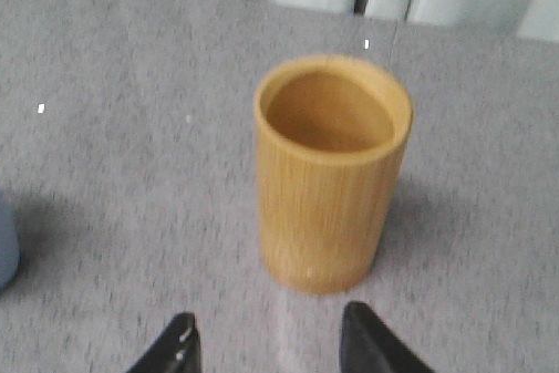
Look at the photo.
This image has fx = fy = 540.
The bamboo cup is roughly 2.7 in across.
The length of the bamboo cup is about 5.5 in.
The distance between the camera and the bamboo cup comes out to 12.1 in.
